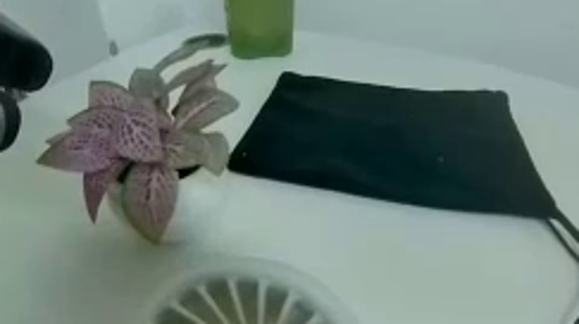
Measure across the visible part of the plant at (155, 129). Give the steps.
Physical span ~ 8.3 cm
Edges: (86, 206), (215, 63)
Span in pixels = sqrt((215 - 86)**2 + (206 - 63)**2) = 193 px
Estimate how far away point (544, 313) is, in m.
0.134
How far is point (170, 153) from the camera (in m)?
0.139
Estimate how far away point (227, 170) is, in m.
0.236
